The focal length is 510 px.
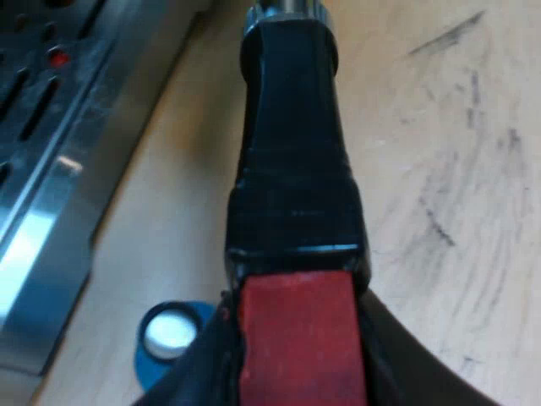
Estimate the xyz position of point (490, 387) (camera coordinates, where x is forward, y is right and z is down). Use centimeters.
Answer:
(25.1, 10.4, 8.4)

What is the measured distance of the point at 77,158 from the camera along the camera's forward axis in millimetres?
233

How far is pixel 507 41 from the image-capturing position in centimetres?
33.7

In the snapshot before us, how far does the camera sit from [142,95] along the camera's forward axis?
0.269m

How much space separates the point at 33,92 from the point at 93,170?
46mm

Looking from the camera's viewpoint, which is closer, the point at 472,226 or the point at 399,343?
the point at 399,343

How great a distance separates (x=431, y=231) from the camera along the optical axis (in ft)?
0.928

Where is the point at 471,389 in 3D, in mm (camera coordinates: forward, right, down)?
(77, 29, 26)

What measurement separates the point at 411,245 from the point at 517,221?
0.063m

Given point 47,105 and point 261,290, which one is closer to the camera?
point 261,290

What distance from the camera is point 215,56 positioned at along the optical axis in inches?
12.78

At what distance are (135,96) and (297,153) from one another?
0.181m

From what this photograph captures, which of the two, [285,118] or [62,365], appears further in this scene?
[62,365]

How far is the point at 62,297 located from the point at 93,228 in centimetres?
3.5

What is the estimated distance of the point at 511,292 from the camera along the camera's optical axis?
10.65 inches

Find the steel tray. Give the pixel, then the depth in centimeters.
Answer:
(51, 169), 22.8 centimeters

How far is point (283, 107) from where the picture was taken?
0.375ft

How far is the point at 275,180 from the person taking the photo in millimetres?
100
